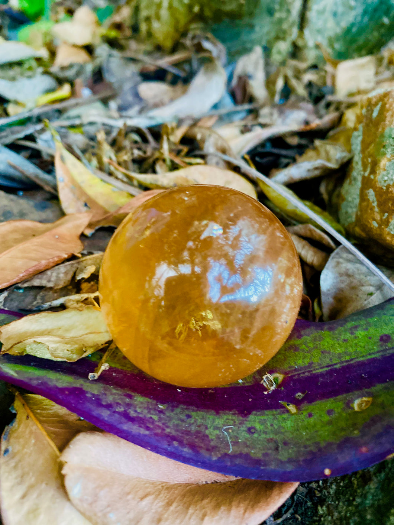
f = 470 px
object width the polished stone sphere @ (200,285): 5.0 centimetres.
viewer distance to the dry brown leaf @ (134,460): 12.2 centimetres.
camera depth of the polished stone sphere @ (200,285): 11.2 centimetres.
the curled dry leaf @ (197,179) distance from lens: 17.6 centimetres.
